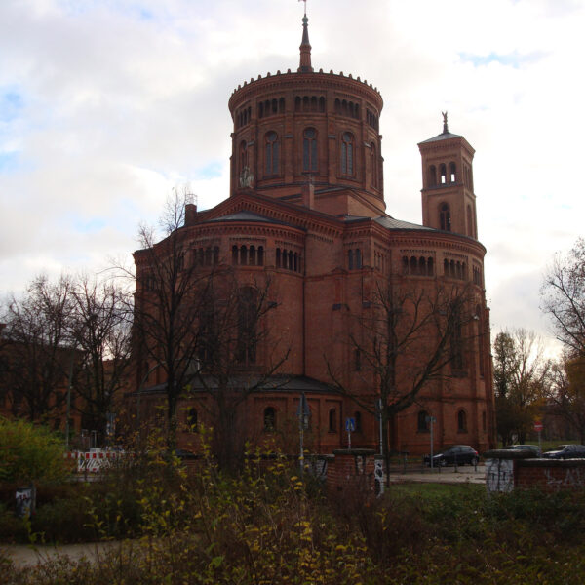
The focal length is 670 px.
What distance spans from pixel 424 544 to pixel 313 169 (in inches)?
1681

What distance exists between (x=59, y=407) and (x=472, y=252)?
29.7m

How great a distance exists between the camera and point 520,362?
73375 millimetres

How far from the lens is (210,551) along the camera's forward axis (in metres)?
7.59

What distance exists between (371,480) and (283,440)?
702 cm

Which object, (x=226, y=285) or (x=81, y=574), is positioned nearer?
(x=81, y=574)

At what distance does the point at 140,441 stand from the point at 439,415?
105ft

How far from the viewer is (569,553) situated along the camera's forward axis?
32.2ft

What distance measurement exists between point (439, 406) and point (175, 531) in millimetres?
37129

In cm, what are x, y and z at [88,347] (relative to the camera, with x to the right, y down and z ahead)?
(-1082, 292, 3562)

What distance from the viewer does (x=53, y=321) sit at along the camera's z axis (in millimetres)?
38625

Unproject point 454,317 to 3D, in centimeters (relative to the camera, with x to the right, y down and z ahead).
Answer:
(720, 110, 2981)

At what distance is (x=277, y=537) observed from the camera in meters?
7.72

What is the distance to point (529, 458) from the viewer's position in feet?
47.4

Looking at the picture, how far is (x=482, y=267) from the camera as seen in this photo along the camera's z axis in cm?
4972

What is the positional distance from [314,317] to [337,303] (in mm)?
1798

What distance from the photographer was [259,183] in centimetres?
5103

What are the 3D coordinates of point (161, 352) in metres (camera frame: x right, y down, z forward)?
(-7.01, 3.21, 35.97)

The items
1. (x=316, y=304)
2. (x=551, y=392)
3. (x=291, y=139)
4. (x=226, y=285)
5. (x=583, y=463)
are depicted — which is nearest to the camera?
(x=583, y=463)

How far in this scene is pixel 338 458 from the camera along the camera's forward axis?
16344 mm

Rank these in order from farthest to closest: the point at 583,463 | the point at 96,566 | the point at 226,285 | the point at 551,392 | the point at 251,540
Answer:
the point at 551,392, the point at 226,285, the point at 583,463, the point at 96,566, the point at 251,540

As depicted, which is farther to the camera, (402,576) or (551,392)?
(551,392)

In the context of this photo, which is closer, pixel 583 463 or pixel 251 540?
pixel 251 540
